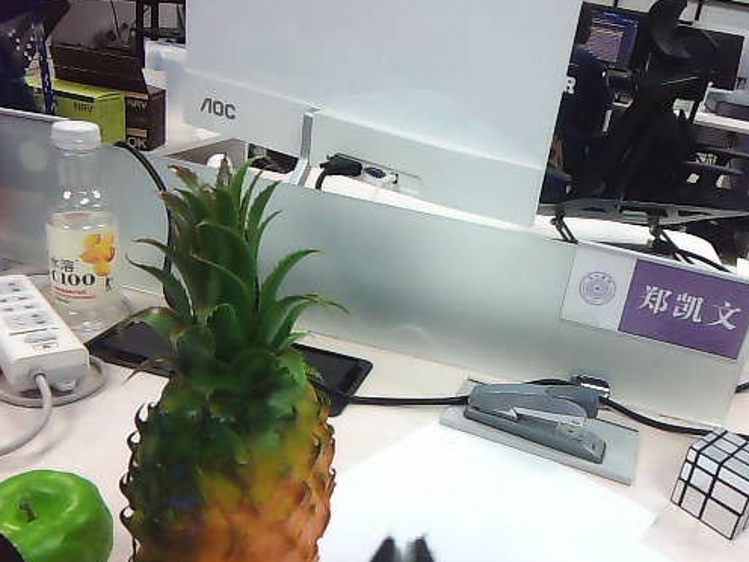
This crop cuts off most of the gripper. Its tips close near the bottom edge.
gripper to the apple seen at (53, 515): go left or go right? left
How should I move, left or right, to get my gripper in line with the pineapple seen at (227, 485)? left
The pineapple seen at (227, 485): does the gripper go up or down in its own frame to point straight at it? down
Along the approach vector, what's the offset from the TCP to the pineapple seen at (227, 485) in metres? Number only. 0.149
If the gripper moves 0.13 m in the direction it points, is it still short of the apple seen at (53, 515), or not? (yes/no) yes
